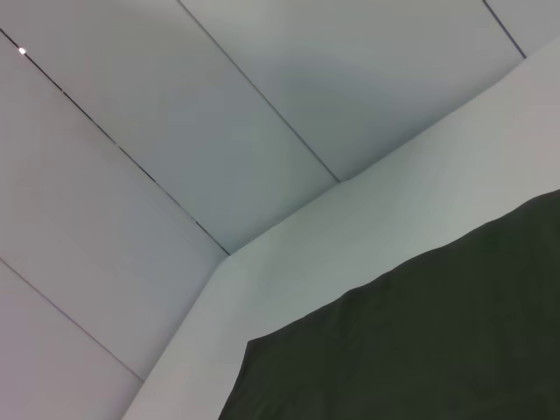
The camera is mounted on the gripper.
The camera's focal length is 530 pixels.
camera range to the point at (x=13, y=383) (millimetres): 871
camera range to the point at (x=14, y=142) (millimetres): 1019
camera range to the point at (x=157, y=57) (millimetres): 1014
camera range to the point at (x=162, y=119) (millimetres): 1091
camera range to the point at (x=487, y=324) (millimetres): 430
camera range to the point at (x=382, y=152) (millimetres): 1006
